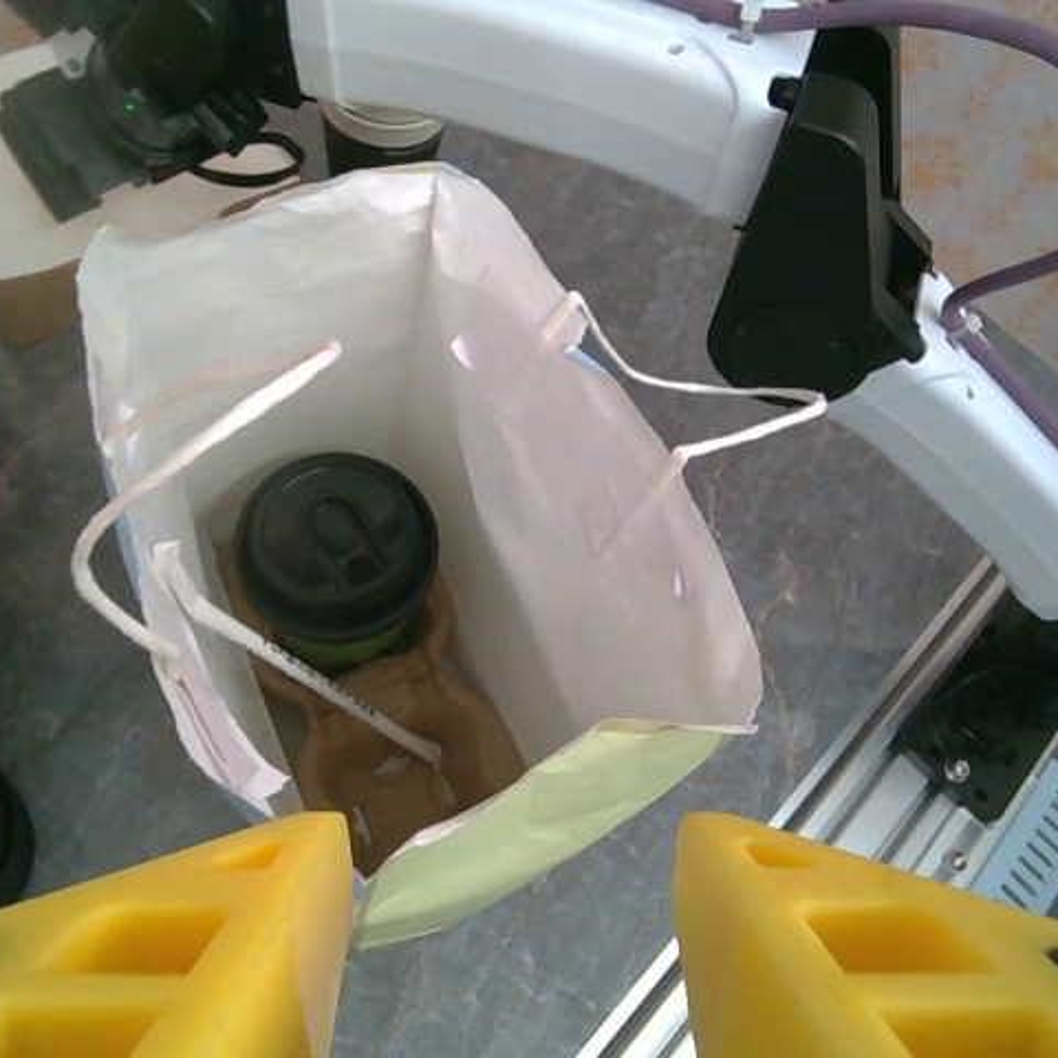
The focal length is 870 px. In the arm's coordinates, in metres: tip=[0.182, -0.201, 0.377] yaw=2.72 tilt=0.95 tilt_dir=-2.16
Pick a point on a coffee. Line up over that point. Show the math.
Coffee: pixel (336, 552)
Going straight down, the gripper lands at: (387, 931)
Offset right in the picture ~ -0.023 m
Offset up in the picture ~ 0.150 m
Picture right, in the arm's axes = (cos(yaw), sin(yaw)) = (cos(2.72), sin(2.72)) = (-0.912, 0.409)
Picture up, in the arm's axes = (-sin(yaw), cos(yaw)) = (-0.409, -0.912)
Move = offset right * picture right + offset up * picture up = -0.023 * (-0.912, 0.409) + 0.150 * (-0.409, -0.912) = (-0.040, -0.146) m
Target = tip + move = (0.182, -0.201) + (-0.040, -0.146) = (0.142, -0.347) m
Distance to move = sqrt((-0.040)**2 + (-0.146)**2) = 0.151 m
Already lined up (within 0.02 m)? 0.151 >= 0.02, so no
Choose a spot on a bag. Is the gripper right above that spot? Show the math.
Bag: pixel (567, 530)
Going straight down, the gripper lands at: (387, 931)
Offset right in the picture ~ 0.056 m
Offset up in the picture ~ 0.128 m
Picture right, in the arm's axes = (cos(yaw), sin(yaw)) = (cos(2.72), sin(2.72)) = (-0.912, 0.409)
Picture up, in the arm's axes = (-sin(yaw), cos(yaw)) = (-0.409, -0.912)
Move = offset right * picture right + offset up * picture up = 0.056 * (-0.912, 0.409) + 0.128 * (-0.409, -0.912) = (-0.103, -0.094) m
Target = tip + move = (0.182, -0.201) + (-0.103, -0.094) = (0.079, -0.295) m
Distance to move = sqrt((-0.103)**2 + (-0.094)**2) = 0.139 m
Lined up (within 0.02 m)? 0.139 >= 0.02, so no
